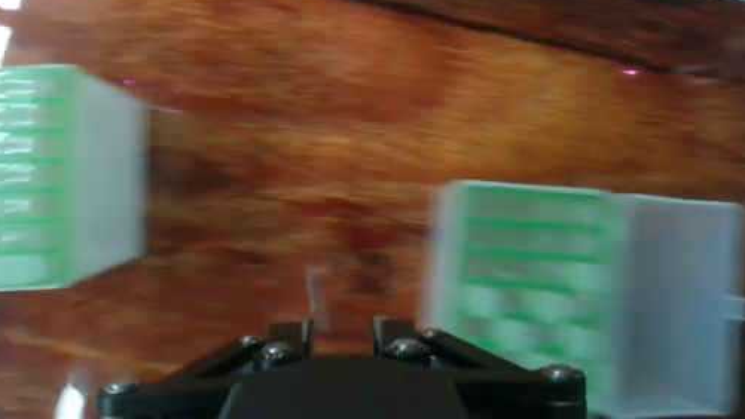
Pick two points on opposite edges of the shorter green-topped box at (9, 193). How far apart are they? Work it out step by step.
Physical size ≈ 12.1 cm
Opposite edges: (7, 69), (12, 289)
Size in pixels = sqrt((12 - 7)^2 + (289 - 69)^2) = 220 px
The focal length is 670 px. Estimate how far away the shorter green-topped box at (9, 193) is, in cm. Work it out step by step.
Distance = focal length * physical size / size in pixels = 670 * 12.1 / 220 = 36.9 cm
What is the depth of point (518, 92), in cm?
51.2
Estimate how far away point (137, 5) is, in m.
0.515
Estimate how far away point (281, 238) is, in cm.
50.7
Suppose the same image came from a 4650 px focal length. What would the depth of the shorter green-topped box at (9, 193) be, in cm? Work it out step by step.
Distance = focal length * physical size / size in pixels = 4650 * 12.1 / 220 = 255.8 cm
